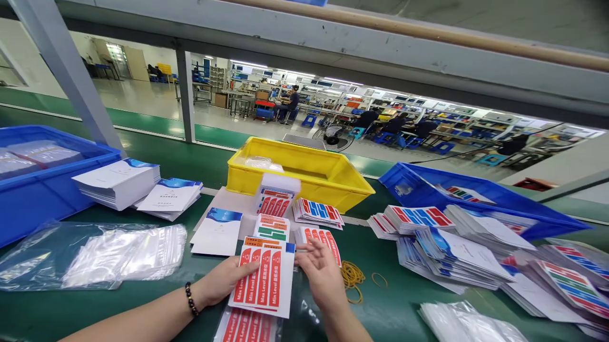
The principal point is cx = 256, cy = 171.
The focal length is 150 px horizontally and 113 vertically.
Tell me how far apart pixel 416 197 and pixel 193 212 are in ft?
3.02

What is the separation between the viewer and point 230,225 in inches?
16.20

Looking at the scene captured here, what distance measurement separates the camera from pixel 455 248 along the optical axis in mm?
387

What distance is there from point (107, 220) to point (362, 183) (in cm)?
79.6

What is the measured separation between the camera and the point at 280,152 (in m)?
0.77

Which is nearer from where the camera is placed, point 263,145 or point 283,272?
point 283,272

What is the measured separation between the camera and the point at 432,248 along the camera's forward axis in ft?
1.27

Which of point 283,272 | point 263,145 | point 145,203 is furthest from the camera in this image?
point 263,145

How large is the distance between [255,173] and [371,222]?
1.568 ft

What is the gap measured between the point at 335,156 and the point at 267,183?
1.568 ft

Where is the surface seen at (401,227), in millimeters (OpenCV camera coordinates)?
(445, 230, 463)

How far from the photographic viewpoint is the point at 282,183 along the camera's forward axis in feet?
1.43

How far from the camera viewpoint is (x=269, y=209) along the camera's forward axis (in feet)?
1.50

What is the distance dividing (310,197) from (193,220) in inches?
15.24

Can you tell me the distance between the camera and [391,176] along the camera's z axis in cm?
82.2

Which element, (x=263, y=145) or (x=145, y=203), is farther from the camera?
(x=263, y=145)

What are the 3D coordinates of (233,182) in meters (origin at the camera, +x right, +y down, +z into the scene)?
(-0.086, 0.053, 0.532)

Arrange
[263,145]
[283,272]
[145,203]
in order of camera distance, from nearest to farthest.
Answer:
[283,272], [145,203], [263,145]

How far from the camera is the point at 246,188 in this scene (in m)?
0.54

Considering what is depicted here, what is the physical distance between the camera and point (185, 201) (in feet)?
1.29

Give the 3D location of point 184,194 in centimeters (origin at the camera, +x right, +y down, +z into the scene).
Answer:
(-20.2, 8.2, 41.4)

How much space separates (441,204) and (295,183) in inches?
23.97
